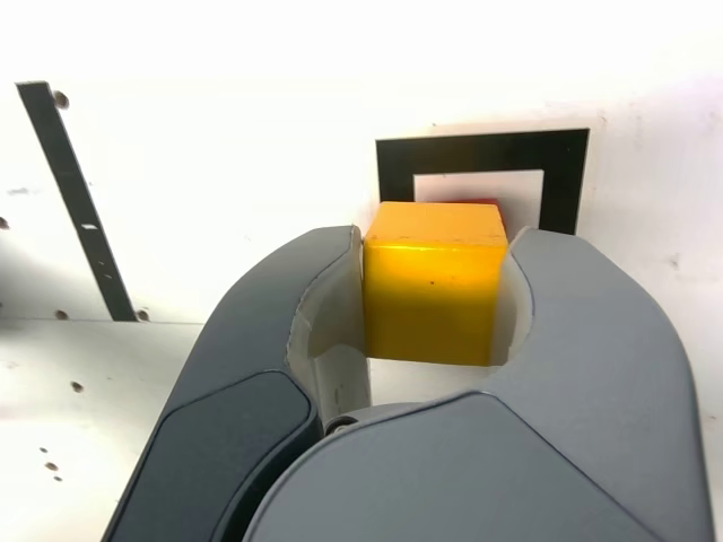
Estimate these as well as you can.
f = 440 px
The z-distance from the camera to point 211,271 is twenty-seven centimetres.
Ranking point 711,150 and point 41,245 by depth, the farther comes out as point 41,245.
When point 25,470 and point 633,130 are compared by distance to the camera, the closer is point 633,130.
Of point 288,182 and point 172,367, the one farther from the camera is point 172,367.
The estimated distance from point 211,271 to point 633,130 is twenty-three centimetres.
